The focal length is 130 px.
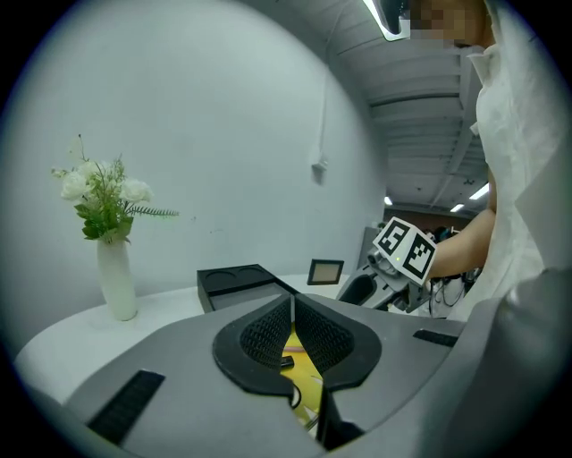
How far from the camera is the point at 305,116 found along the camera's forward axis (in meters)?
0.574

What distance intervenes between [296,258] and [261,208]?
331 mm

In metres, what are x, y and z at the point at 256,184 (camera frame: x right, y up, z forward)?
(-0.118, 0.161, 0.482)

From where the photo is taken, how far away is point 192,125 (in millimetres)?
294

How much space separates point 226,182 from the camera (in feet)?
1.335

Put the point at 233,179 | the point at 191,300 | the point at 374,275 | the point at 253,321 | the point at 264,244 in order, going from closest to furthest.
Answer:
the point at 253,321, the point at 374,275, the point at 191,300, the point at 233,179, the point at 264,244

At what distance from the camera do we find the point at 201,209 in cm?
36.8

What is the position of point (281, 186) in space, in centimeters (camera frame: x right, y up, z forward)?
(-2.9, 17.7, 55.9)

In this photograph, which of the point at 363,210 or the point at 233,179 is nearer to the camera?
the point at 233,179

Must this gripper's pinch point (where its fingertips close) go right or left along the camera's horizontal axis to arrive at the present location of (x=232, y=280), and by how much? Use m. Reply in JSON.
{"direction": "left", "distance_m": 0.154}

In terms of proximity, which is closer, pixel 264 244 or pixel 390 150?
pixel 264 244

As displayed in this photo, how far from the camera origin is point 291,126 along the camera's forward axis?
1.752ft

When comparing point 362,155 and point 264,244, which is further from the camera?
point 362,155

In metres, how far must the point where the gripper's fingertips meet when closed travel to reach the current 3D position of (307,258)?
0.666

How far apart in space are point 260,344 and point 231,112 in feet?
1.884

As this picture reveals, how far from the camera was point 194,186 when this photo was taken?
13.46 inches

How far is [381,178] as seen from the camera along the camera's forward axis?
5.550 ft

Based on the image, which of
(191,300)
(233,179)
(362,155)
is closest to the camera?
(191,300)

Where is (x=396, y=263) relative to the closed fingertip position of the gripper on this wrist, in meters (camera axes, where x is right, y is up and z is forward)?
(0.136, 0.006, 0.041)

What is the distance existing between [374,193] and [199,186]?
5.946 ft

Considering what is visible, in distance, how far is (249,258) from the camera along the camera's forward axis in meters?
0.510

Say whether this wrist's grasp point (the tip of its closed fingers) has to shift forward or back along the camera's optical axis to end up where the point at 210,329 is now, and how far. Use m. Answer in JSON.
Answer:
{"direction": "back", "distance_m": 0.056}

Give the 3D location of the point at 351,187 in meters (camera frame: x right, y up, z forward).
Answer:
(0.507, 0.329, 1.012)

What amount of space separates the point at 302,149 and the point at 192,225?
571 millimetres

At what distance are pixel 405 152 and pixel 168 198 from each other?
3306 millimetres

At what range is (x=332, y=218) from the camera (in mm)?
874

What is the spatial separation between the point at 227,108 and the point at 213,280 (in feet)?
1.755
